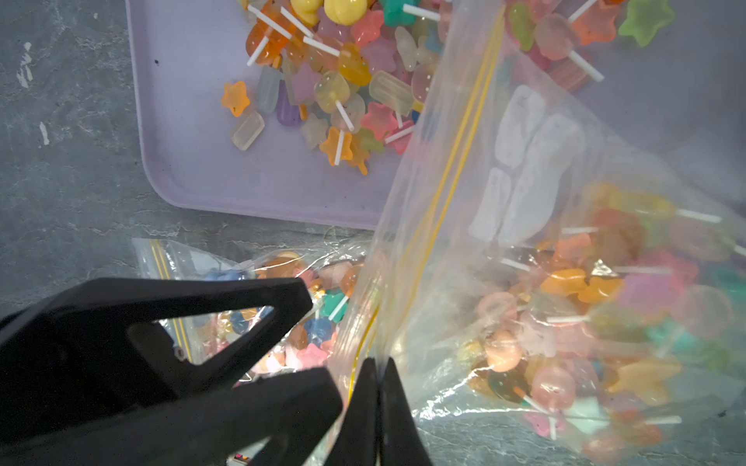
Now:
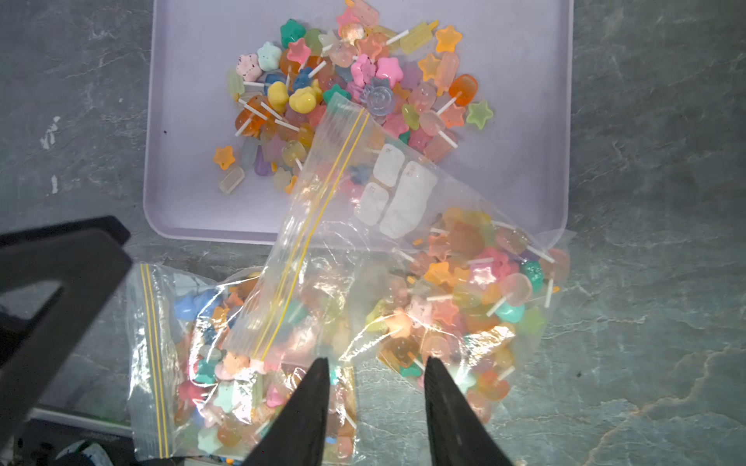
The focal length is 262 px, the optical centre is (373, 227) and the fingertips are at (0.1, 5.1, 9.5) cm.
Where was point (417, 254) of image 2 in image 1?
[535, 258]
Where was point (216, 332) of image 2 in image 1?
[247, 322]
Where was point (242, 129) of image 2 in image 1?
[256, 54]
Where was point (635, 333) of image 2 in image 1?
out of view
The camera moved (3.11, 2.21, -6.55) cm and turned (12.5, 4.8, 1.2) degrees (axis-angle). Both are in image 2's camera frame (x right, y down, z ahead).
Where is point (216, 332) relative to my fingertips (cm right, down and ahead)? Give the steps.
In image 1: (247, 322)
Lens distortion: small
Without the rotation = (247, 322) rotated by (-12.5, -4.8, -1.2) degrees = (205, 404)
Parallax in y = 404 - 332 = 72 px
Pixels from centre = 404 - 227 = 177 px
Depth = (focal length * move down - pixels from centre * move ahead) / parallax = (262 * 2.21 - 177 * (-6.55)) / 72 = (579.02 - (-1159.35)) / 72 = 1738.37 / 72 = 24.1 cm
Right of the camera ≈ -14.5 cm
Down from the camera ≈ 9.1 cm
From the fingertips = (right, down, depth) - fingertips = (-14.5, 9.1, 24.1) - (0.1, 5.1, 9.5) = (-14.6, 4.0, 14.6) cm
Between the fingers? no
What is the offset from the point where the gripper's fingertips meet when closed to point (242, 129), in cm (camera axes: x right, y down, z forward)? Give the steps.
In image 1: (256, 54)
Lens distortion: small
Without the rotation = (256, 54) rotated by (-12.5, -4.8, -1.2) degrees = (240, 124)
Parallax in y = 124 - 129 = -5 px, too small to triangulate
Depth by eye ≈ 25.3 cm
Right of the camera ≈ -12.7 cm
Down from the camera ≈ -8.9 cm
From the fingertips = (right, down, depth) - fingertips = (-12.7, -8.9, 25.3) - (0.1, 5.1, 9.5) = (-12.8, -14.0, 15.8) cm
Between the fingers? no
